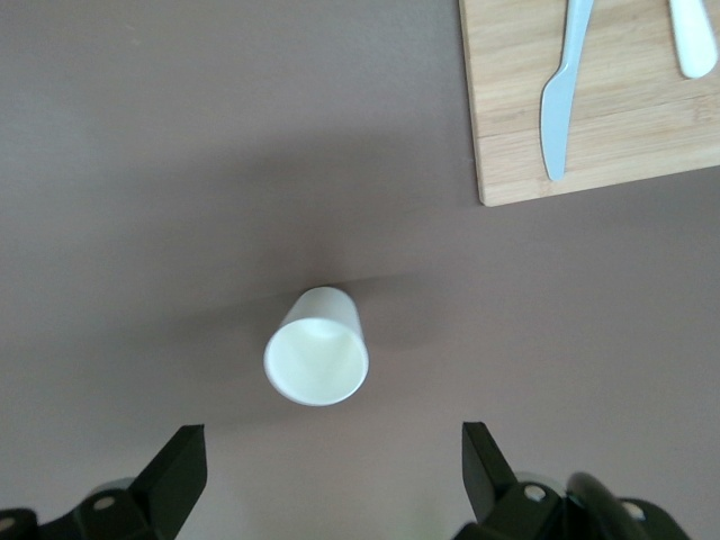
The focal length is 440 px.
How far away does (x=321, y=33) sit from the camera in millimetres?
317

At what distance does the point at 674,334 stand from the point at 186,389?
47.6 centimetres

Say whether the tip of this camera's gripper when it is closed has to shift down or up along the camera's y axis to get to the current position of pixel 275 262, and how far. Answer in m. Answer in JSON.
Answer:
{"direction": "up", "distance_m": 0.068}

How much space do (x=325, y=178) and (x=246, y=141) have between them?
68mm

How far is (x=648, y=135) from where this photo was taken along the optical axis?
12.98 inches

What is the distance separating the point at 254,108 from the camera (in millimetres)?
336

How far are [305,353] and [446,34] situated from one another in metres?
0.275

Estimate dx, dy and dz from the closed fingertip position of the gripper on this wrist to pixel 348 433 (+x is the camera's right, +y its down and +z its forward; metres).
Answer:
(-0.004, 0.109, 0.288)

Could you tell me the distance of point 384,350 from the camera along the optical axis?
0.416 m

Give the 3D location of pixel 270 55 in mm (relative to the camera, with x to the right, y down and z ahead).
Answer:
(-69, -161, 323)

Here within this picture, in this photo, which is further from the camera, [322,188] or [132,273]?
[132,273]

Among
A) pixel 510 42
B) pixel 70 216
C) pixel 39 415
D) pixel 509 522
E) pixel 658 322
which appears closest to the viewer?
pixel 509 522

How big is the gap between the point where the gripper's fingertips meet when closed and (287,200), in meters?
0.237

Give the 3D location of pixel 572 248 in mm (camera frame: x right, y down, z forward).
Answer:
(182, -21, 377)

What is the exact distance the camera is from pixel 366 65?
0.325 meters

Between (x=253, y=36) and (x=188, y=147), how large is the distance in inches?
3.90

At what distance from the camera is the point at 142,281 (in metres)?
0.390

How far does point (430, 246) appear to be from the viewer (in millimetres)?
377

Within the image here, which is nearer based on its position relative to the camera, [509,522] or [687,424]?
[509,522]

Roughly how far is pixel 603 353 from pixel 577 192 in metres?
0.164

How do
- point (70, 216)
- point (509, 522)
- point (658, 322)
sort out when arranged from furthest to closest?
point (658, 322) → point (70, 216) → point (509, 522)

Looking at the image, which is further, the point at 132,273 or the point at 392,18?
the point at 132,273

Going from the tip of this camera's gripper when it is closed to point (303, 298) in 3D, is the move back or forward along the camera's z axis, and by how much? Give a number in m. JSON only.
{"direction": "forward", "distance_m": 0.213}

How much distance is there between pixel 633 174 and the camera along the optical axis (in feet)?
1.116

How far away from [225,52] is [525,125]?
0.761 feet

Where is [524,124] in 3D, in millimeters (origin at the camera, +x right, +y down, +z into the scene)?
(123, -112, 328)

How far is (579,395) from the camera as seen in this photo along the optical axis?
0.434m
